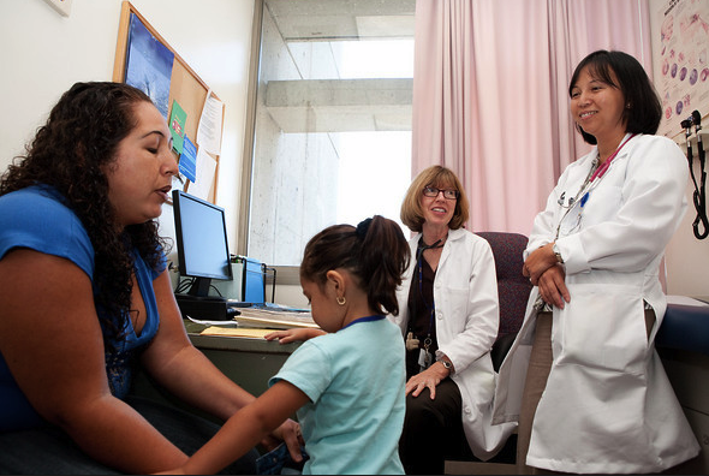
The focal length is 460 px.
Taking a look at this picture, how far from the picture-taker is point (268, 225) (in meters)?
3.00

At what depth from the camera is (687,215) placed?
1.78 metres

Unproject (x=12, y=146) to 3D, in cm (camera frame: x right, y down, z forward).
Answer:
(-93, -25, 126)

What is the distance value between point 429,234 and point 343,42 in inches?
76.7

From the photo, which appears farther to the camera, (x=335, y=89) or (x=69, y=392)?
(x=335, y=89)

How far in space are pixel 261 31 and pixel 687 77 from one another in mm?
2459

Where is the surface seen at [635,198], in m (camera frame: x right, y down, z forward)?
(0.67, -0.09, 1.11)

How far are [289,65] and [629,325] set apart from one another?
2751 millimetres

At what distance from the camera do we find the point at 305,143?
306cm

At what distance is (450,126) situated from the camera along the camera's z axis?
8.81 ft

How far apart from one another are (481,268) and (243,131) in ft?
6.22

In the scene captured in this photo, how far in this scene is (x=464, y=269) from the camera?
1.71 metres

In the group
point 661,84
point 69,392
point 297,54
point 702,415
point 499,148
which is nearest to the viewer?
point 69,392

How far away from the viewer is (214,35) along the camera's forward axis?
8.16ft

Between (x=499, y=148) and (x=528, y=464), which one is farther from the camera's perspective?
(x=499, y=148)

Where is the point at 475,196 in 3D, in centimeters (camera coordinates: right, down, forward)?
(69, -24, 265)

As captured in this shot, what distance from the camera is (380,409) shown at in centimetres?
84

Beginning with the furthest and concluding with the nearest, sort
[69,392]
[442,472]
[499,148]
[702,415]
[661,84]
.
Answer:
[499,148]
[661,84]
[442,472]
[702,415]
[69,392]

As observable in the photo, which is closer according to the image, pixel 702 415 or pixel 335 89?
pixel 702 415

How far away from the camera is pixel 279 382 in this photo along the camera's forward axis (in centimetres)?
79

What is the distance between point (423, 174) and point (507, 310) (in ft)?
2.10

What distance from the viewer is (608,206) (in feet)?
3.92

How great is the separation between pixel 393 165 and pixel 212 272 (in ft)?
5.36
